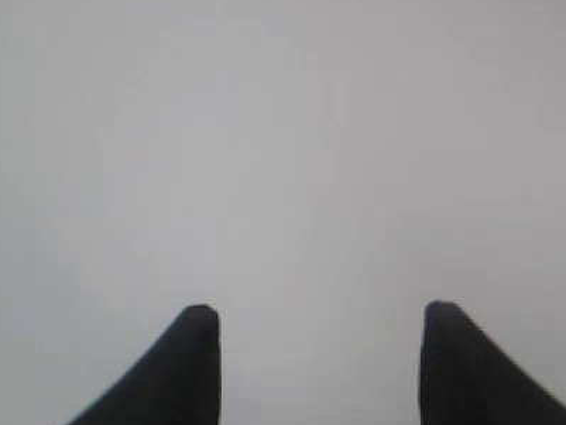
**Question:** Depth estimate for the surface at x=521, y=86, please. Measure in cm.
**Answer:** I'd estimate 33.6 cm.

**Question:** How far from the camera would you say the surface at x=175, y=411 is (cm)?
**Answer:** Estimated at 9.1 cm.

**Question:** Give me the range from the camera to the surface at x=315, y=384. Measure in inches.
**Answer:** Somewhere near 12.1 in.

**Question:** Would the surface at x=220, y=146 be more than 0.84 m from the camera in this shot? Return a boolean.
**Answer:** false

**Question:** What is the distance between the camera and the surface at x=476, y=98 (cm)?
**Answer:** 33.6 cm.

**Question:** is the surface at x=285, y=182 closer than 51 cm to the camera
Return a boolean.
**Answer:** true

